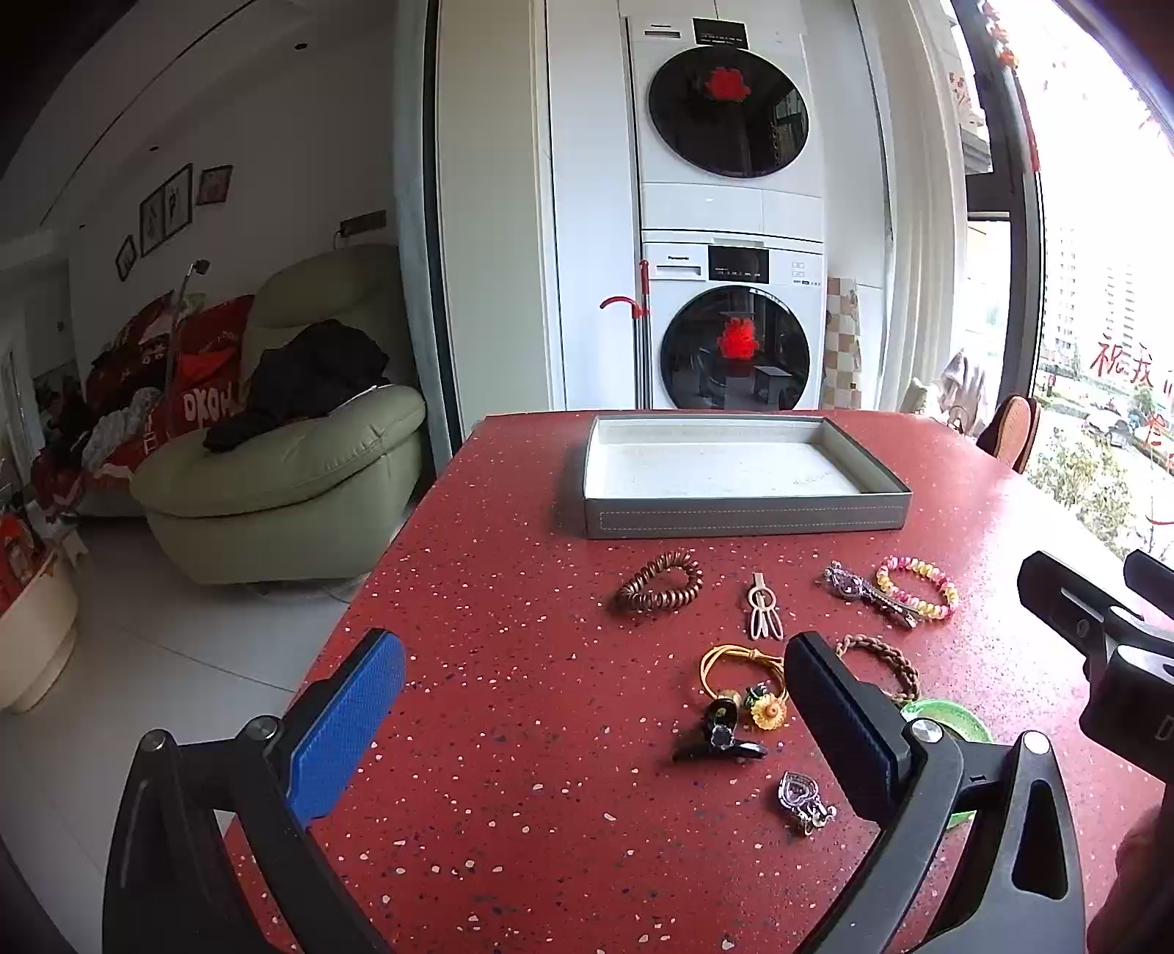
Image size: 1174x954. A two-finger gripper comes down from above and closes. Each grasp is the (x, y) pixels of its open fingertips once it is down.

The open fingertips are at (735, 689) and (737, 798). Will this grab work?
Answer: No

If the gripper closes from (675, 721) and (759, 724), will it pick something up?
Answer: Yes

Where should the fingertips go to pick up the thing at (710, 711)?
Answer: [[684, 795], [747, 697]]

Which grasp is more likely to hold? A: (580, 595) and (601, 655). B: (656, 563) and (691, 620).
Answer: B

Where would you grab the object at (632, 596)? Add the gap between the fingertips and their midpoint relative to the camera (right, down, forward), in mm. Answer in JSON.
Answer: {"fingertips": [[596, 604], [718, 583]], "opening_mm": 85, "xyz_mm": [45, 60, 293]}

